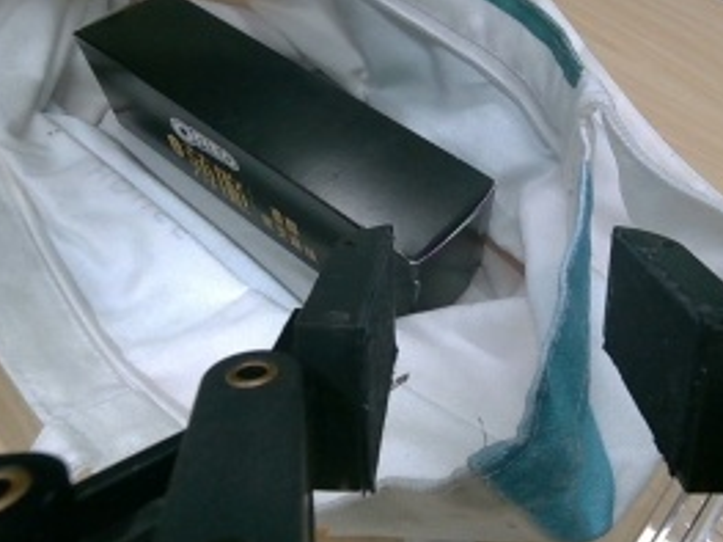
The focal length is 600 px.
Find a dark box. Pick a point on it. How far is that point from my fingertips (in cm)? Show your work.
Where the fingertips would meet: pixel (497, 271), depth: about 11.2 cm
Dark box: pixel (246, 130), depth: about 22.3 cm
Forward = object depth - fingertip depth = 22.3 - 11.2 = 11.1 cm
Right of the fingertips: about -8.5 cm
Down from the fingertips: about -4.6 cm
Straight-line distance = sqrt(forward^2 + right^2 + down^2) = sqrt(11.1^2 + (-8.5)^2 + (-4.6)^2) = 14.7 cm
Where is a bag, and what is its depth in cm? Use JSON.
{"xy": [108, 293], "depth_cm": 22.0}
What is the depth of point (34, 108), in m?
0.26
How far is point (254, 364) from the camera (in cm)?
7.0
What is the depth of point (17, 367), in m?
0.18
